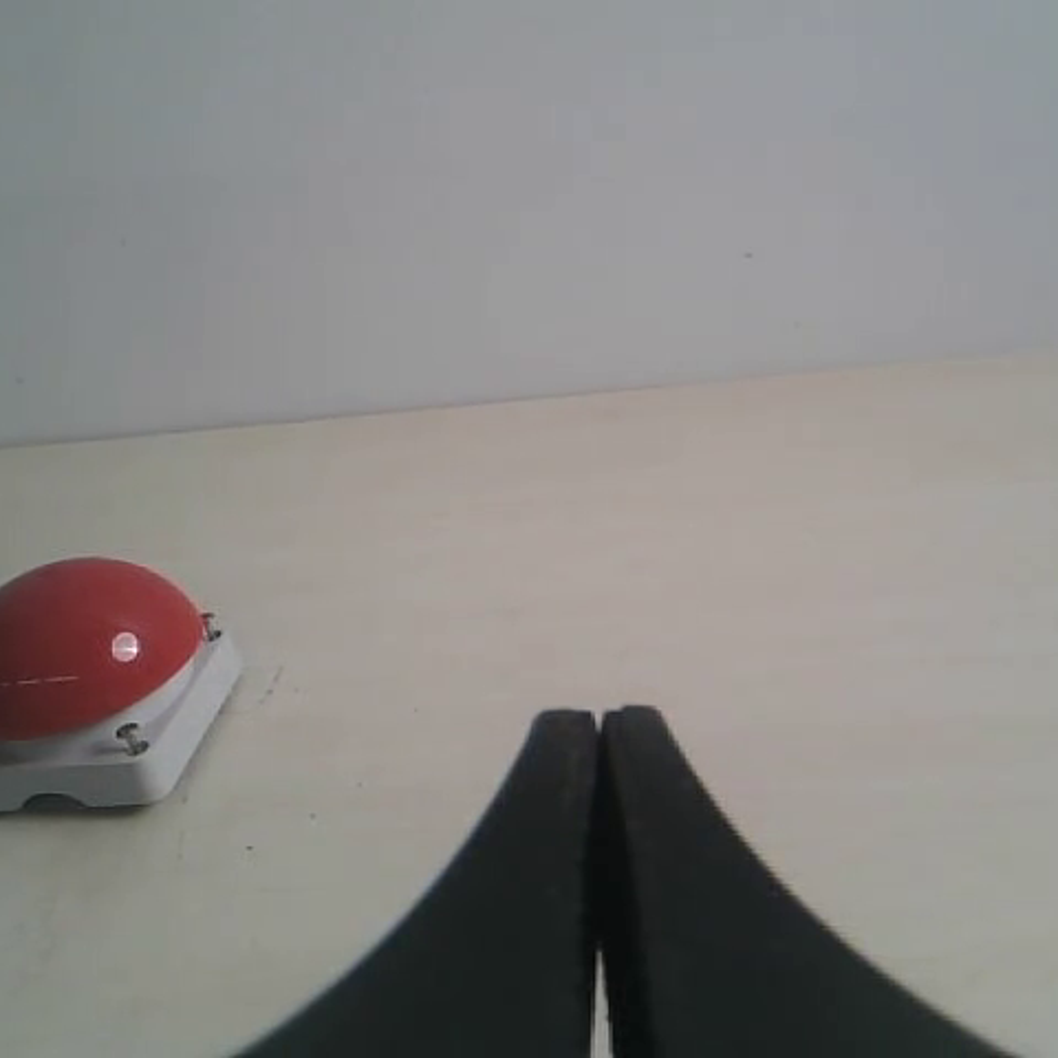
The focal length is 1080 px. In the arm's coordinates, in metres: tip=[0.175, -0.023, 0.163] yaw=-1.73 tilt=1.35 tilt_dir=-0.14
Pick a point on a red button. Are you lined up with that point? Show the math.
Red button: at (78, 638)
Where the gripper would land if lowered straight down: below the picture
Error right in the picture ≈ -0.194 m
Error up in the picture ≈ 0.216 m
Picture right, in the arm's axes = (cos(yaw), sin(yaw)) = (cos(-1.73), sin(-1.73)) = (-0.159, -0.987)
Picture up, in the arm's axes = (-sin(yaw), cos(yaw)) = (0.987, -0.159)
Move = error right × picture right + error up × picture up = -0.194 × (-0.159, -0.987) + 0.216 × (0.987, -0.159) = (0.244, 0.157) m
New position = tip + move = (0.175, -0.023) + (0.244, 0.157) = (0.419, 0.134) m
Length of the move = √(0.244² + 0.157²) = 0.290 m
Lined up (within 0.02 m)? 0.290 ≥ 0.02, so no
